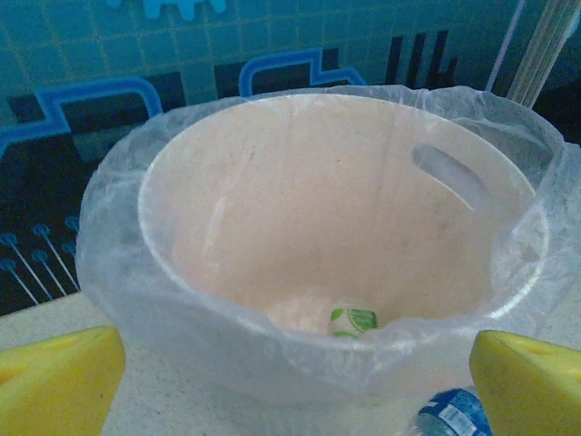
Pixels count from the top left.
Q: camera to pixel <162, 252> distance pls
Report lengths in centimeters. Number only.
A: 19.4
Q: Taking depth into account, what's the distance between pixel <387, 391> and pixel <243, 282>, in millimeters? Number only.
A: 287
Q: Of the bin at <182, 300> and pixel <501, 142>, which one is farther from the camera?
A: pixel <501, 142>
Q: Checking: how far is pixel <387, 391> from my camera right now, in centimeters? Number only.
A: 14.8
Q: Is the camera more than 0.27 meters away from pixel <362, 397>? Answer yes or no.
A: No
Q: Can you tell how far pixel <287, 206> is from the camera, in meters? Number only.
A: 0.406
